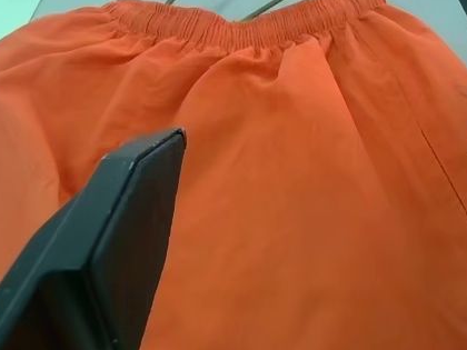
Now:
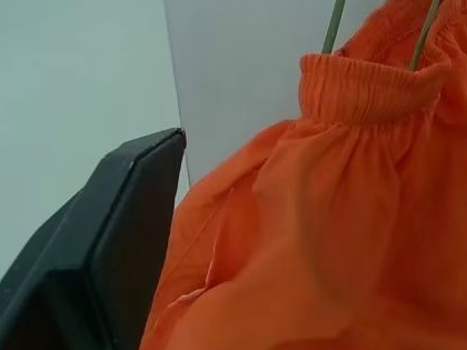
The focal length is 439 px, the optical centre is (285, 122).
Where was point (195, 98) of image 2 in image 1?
hidden
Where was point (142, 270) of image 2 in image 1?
on the gripper
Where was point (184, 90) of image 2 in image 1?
hidden
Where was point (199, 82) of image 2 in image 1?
hidden
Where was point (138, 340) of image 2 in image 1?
on the gripper
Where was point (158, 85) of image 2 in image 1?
hidden
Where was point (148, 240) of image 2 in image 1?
on the gripper
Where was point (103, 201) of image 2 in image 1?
on the gripper
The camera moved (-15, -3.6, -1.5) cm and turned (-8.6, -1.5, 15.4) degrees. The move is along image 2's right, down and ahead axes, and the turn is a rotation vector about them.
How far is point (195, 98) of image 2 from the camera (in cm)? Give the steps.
In image 1: hidden, so can't triangulate
Depth ~ 41.2 cm
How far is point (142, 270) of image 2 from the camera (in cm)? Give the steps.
In image 1: it moves with the camera, so can't triangulate
Depth ~ 7.6 cm
